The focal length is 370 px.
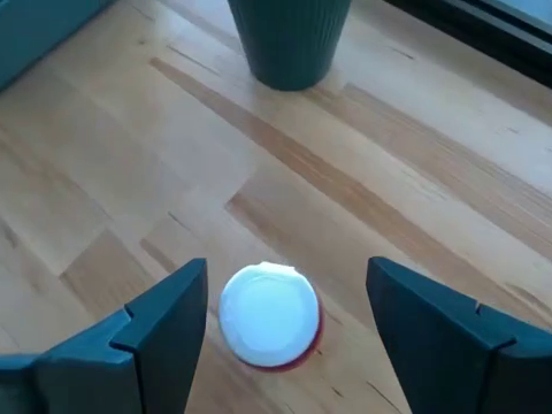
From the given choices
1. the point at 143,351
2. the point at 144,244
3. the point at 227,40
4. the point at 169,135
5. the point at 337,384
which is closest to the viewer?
the point at 143,351

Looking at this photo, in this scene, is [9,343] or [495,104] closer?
[9,343]

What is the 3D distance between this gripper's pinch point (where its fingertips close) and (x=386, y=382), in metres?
0.107

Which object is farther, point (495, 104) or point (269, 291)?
point (495, 104)

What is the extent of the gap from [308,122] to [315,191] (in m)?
0.046

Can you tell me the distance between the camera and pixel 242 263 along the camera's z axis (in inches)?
7.92

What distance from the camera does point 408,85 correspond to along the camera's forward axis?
0.236 meters

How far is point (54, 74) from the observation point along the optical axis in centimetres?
24.9

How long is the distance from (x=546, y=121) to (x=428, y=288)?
0.201 meters

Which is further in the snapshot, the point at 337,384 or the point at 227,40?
the point at 227,40

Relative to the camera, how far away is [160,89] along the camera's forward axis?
0.794 feet

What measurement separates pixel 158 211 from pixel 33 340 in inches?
3.71

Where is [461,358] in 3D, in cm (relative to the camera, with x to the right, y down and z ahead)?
(3.3, 2.7, 6.7)

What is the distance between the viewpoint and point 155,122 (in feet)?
0.766

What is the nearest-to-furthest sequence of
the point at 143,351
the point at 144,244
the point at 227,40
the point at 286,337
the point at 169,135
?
the point at 143,351 < the point at 286,337 < the point at 144,244 < the point at 169,135 < the point at 227,40

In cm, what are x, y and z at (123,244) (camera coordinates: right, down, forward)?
(-8.6, 2.1, 20.7)

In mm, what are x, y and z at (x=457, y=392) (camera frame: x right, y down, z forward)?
(33, 34, 69)

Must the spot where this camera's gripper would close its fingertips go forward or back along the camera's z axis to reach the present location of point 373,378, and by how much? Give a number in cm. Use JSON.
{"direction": "forward", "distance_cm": 7.1}

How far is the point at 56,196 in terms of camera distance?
21.8 centimetres

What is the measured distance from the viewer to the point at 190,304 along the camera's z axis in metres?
0.083

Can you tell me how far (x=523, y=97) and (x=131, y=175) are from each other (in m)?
0.243

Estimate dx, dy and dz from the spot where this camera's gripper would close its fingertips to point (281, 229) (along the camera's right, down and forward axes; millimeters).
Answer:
(-3, -6, 98)

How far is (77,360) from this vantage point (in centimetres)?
4.1

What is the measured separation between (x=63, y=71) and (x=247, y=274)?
23.2 centimetres

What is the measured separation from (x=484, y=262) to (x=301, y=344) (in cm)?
14.6

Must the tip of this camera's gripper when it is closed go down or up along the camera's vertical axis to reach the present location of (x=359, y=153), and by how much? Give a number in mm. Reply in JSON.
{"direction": "up", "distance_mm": 50}

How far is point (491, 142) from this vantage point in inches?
8.73
